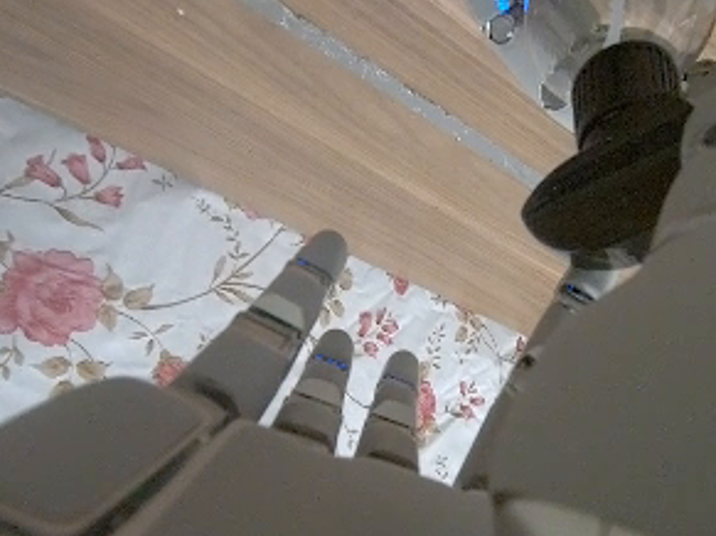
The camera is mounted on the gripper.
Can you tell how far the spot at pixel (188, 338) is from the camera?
The spot at pixel (188, 338) sits about 57.0 cm away.
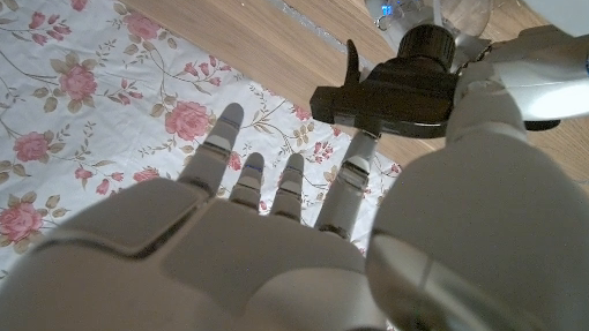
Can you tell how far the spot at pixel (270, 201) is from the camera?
The spot at pixel (270, 201) sits about 61.1 cm away.
